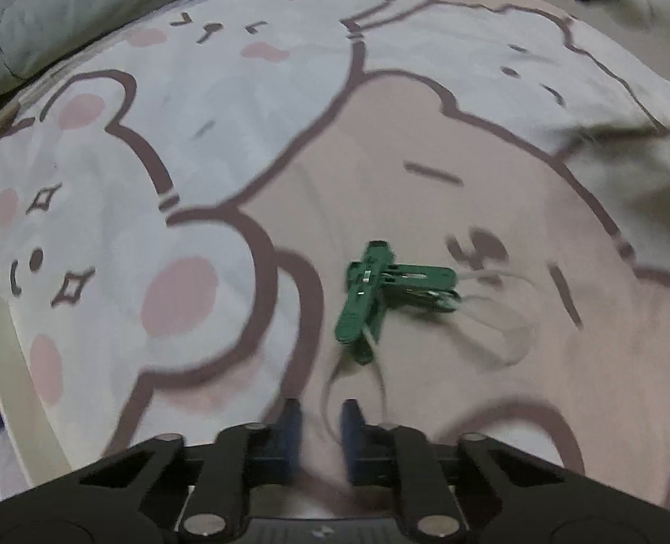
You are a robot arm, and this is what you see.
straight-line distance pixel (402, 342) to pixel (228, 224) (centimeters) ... 11.5
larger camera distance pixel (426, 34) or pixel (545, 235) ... pixel (426, 34)
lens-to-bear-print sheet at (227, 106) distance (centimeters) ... 27.3
